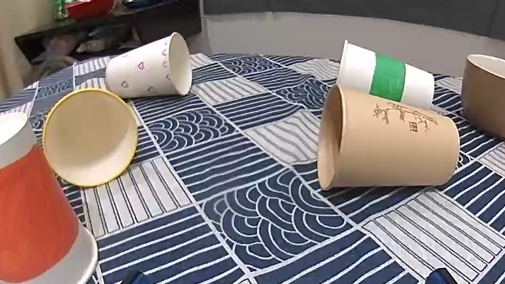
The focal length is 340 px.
Quick one: is the plain brown paper cup at (372, 141) under 10 cm wide? Answer: yep
Measure the yellow-rimmed white paper cup at (89, 133) to the orange-banded cup at (34, 243), straight line. Use centimetres. Tell me briefly. Answer: It comes to 12.3 cm.
The heart-printed white paper cup at (157, 68) and the plain brown paper cup at (372, 141): which one is nearer to the camera? Tell me briefly. Answer: Going with the plain brown paper cup.
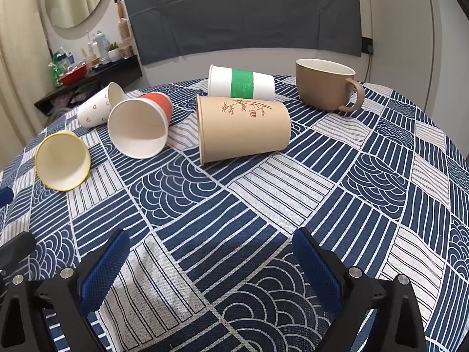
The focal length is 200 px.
Measure the heart-print cup at (93, 113) to the kraft brown cup at (233, 127), straight line. Use centimetres. Tell me briefly. Answer: It comes to 28.7 cm.
The kraft brown cup at (233, 127) and the yellow-rimmed white cup at (62, 160): which one is nearer to the camera? Tell me briefly. Answer: Going with the kraft brown cup.
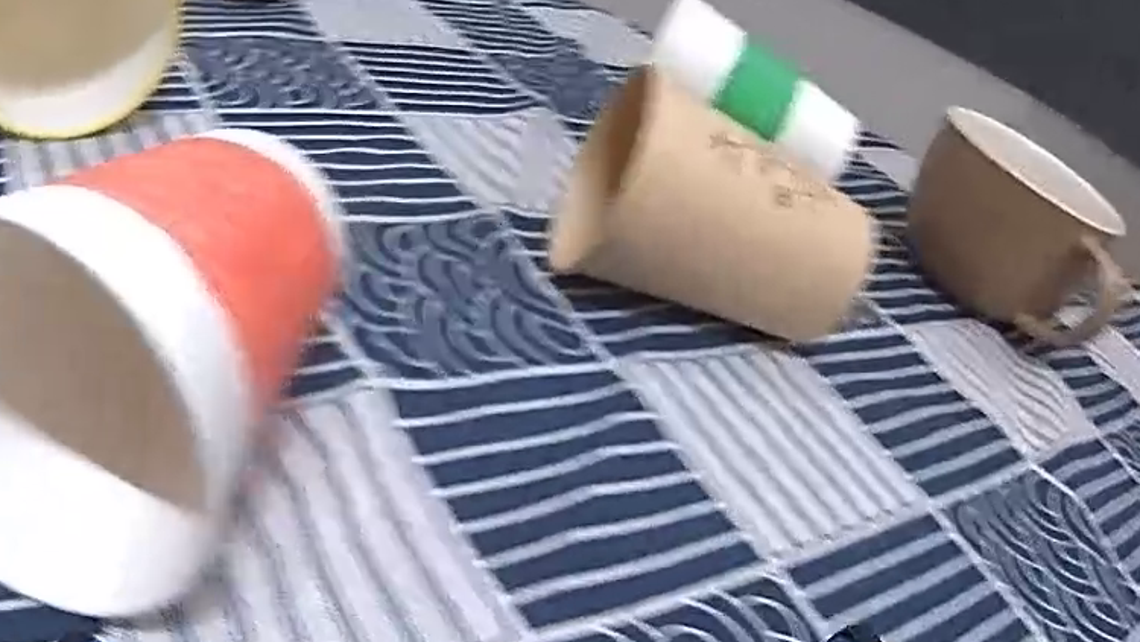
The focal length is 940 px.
Measure the tan cup at (681, 209) to the orange-banded paper cup at (31, 449), straight line. Use centimetres. Tell me briefly. Answer: It comes to 17.7 cm.
The orange-banded paper cup at (31, 449) and the tan cup at (681, 209): which one is nearer to the camera? Tell me briefly. Answer: Going with the orange-banded paper cup.
